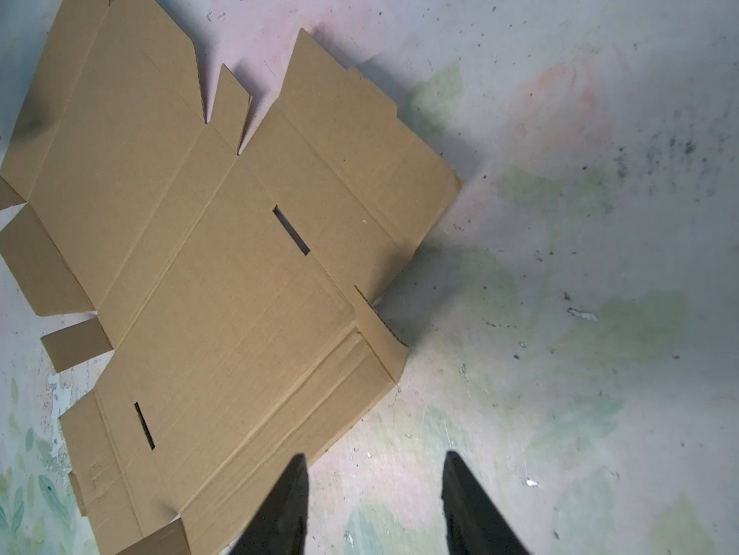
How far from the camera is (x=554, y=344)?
144 mm

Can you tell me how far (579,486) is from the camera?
5.45 inches

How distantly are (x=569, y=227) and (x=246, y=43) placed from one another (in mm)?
231

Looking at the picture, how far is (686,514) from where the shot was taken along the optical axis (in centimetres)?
12.4

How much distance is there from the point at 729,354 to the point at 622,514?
0.251 ft

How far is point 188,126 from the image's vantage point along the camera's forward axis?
0.242m

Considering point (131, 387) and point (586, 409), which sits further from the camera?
point (131, 387)

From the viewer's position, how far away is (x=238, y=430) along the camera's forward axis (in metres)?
0.205

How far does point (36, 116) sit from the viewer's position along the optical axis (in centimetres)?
30.1

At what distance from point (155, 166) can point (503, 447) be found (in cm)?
30.6

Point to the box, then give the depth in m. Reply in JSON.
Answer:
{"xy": [217, 268], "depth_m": 0.226}

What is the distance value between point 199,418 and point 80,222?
22.1 centimetres

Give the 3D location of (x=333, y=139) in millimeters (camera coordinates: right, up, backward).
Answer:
(-21, 75, -187)

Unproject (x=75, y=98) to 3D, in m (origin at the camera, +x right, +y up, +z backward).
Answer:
(-0.265, 0.150, -0.291)

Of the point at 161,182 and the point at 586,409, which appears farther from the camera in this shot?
the point at 161,182

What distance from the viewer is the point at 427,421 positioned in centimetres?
16.6

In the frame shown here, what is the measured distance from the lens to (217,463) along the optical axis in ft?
0.692

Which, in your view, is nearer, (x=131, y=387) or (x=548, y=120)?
(x=548, y=120)
